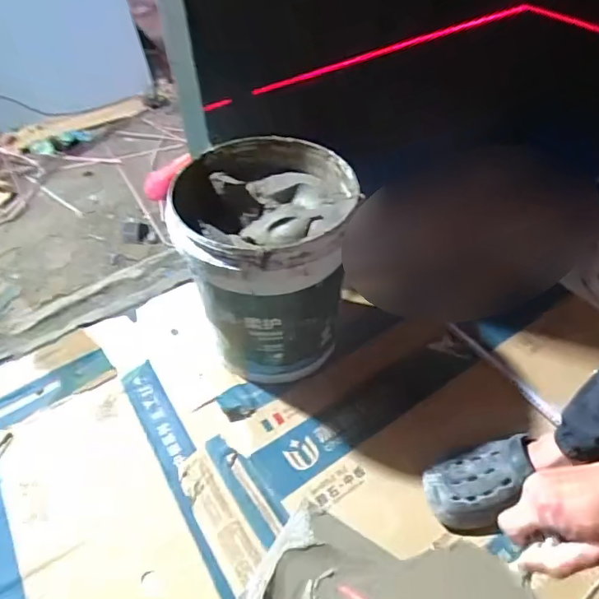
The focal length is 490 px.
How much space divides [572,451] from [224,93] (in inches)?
38.45

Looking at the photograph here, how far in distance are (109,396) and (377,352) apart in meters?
0.533

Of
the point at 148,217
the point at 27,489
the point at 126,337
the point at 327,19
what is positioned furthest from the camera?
the point at 148,217

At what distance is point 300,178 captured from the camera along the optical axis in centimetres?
89.3

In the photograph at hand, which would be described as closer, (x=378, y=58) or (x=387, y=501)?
(x=387, y=501)

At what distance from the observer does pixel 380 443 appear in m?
0.879

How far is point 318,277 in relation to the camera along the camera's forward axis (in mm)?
747

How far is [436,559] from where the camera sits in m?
0.437

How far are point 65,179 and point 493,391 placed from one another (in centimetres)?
133.4

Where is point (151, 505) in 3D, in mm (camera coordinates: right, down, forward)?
(-242, 338, 801)

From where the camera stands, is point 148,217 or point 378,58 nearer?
point 378,58

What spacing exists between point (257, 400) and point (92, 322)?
432mm

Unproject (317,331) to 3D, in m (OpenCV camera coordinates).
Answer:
(0.032, 0.058, 0.887)

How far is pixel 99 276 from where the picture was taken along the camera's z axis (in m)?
1.186

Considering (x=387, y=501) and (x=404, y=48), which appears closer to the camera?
(x=387, y=501)

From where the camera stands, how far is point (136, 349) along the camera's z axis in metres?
1.019

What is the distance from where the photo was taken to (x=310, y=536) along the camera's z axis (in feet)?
1.418

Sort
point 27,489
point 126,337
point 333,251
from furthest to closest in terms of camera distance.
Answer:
1. point 126,337
2. point 27,489
3. point 333,251

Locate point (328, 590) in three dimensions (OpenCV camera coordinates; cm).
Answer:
(2.4, 24.2, 40.7)

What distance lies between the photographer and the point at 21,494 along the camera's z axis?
812 mm

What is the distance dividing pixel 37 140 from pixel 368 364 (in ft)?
4.443

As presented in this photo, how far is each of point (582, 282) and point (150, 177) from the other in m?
1.141

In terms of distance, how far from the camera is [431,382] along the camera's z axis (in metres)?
0.994
